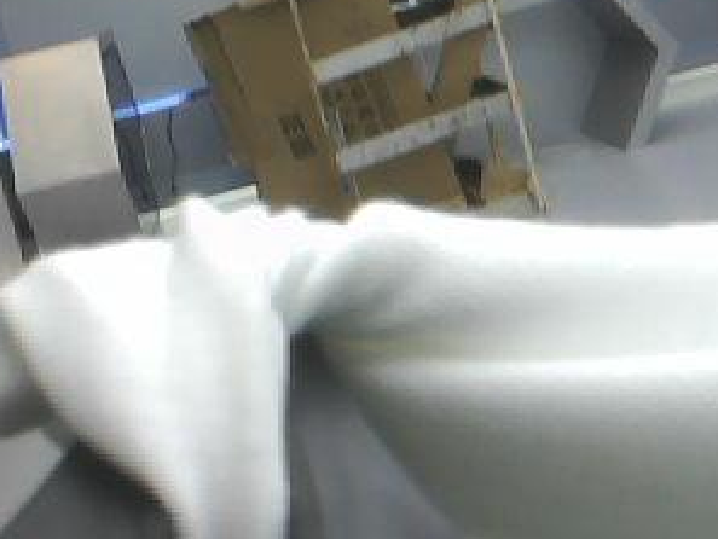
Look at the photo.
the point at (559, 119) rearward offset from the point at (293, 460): 5.19 metres
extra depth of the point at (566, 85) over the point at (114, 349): 5.15 metres
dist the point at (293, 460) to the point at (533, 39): 5.24 metres
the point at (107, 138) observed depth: 5.15 metres
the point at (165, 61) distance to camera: 5.68 metres
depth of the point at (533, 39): 5.18 metres
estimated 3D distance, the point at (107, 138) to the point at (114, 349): 5.20 metres
